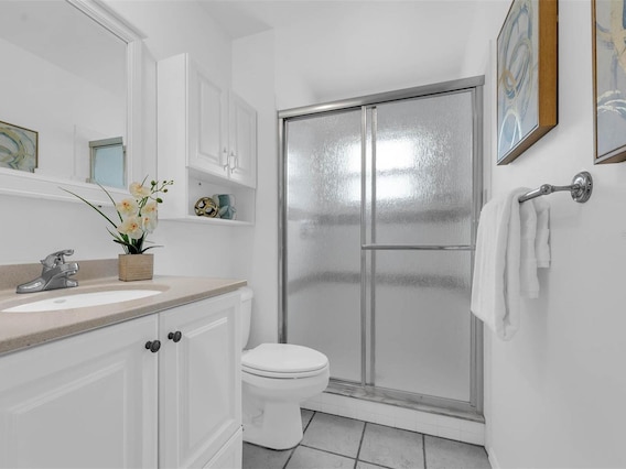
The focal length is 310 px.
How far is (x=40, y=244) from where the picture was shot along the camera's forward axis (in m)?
1.10

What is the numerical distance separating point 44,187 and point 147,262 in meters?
0.44

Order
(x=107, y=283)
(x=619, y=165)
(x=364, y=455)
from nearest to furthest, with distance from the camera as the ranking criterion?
1. (x=619, y=165)
2. (x=107, y=283)
3. (x=364, y=455)

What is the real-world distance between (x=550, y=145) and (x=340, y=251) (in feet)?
4.20

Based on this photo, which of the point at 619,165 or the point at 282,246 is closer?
the point at 619,165

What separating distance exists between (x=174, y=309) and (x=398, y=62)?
2.40m

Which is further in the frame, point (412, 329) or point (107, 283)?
point (412, 329)

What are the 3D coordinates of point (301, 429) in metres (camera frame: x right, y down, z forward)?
(-0.07, 1.07, 1.68)

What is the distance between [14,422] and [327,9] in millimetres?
2370

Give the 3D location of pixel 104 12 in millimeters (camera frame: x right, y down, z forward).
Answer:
(-886, -940, 1286)

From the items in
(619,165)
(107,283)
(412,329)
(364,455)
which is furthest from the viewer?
(412,329)

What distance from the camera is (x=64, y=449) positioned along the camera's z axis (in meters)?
0.61

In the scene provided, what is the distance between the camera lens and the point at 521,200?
0.94 metres

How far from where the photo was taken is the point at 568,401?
0.80 metres

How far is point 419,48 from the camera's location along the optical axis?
7.32 ft

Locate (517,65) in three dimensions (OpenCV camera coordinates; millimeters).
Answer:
(705, -584, 1072)

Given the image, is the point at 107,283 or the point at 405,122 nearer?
the point at 107,283

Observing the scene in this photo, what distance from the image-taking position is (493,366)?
1.53 meters

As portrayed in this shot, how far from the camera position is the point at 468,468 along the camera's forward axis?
1508 mm

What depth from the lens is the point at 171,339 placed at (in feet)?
2.80

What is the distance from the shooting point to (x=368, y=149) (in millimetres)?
1970

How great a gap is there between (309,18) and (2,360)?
233 cm

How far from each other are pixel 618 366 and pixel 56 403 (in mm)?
1100
